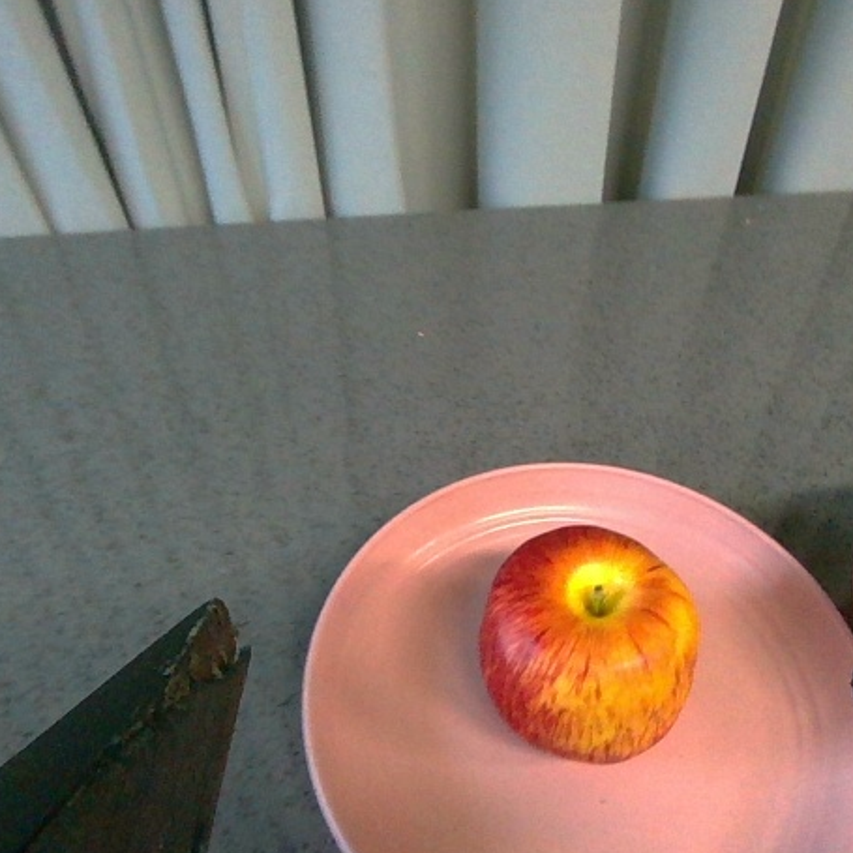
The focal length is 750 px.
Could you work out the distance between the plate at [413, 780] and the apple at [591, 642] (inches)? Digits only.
3.2
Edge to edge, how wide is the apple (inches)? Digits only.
2.6
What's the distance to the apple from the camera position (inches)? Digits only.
8.7
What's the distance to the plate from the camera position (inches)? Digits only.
9.8
